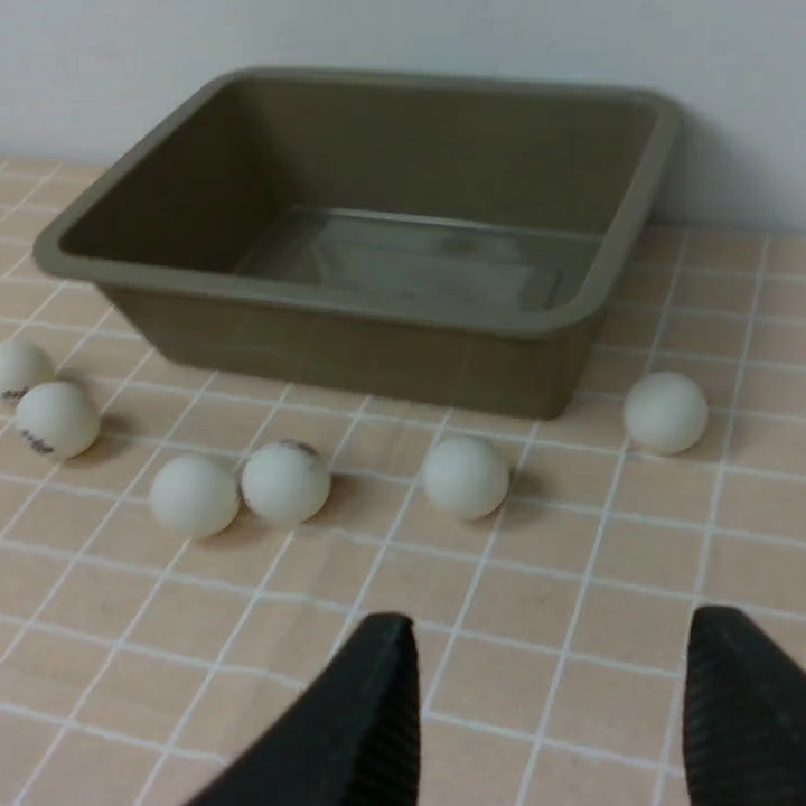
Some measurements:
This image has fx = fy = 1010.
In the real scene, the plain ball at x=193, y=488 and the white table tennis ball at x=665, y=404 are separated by 0.221 meters, point to point.
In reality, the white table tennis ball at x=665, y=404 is 0.039 meters wide.
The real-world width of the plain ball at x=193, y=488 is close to 0.040 meters.
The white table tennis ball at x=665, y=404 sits 0.474 meters from the camera.
